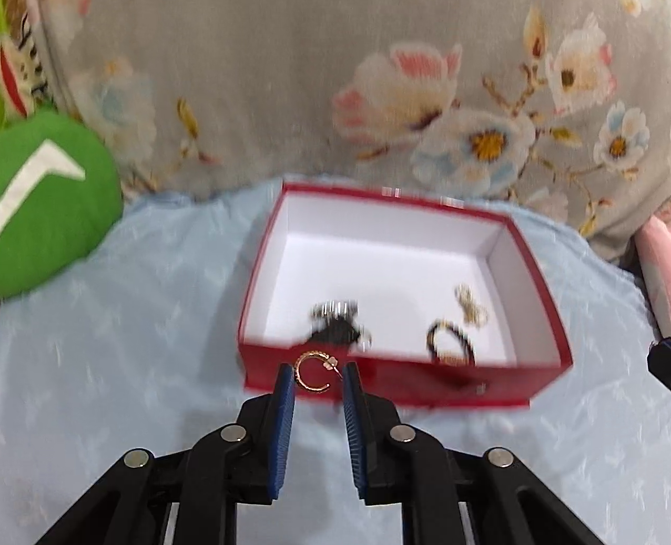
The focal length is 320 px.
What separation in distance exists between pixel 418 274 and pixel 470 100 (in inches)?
10.96

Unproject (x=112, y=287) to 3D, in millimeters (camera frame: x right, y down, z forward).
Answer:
(-304, 18, 367)

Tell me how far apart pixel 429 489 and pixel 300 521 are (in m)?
0.228

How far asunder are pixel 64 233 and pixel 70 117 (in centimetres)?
21.4

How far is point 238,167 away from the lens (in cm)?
49.6

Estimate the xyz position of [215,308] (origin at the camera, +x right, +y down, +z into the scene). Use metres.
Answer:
(-0.144, 0.042, 0.369)

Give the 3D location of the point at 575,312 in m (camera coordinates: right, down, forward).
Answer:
(0.417, 0.063, 0.444)

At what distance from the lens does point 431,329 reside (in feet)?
1.226

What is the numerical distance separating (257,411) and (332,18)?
42.2 cm

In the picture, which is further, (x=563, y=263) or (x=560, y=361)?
(x=563, y=263)

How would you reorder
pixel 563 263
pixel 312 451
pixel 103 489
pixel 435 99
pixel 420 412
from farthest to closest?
pixel 563 263, pixel 435 99, pixel 420 412, pixel 312 451, pixel 103 489

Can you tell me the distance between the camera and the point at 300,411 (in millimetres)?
288

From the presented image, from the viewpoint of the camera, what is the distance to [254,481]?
60 mm

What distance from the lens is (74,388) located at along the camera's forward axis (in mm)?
253

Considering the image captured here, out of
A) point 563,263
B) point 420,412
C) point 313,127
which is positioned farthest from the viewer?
point 563,263

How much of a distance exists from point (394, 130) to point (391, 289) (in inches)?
9.54

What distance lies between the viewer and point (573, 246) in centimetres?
52.0

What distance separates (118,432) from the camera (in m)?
0.233

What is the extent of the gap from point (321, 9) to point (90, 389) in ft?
1.690

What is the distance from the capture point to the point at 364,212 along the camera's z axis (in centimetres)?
43.5

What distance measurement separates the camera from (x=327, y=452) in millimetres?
259

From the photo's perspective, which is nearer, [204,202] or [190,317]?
[190,317]

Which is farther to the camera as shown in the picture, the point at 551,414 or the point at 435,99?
the point at 435,99
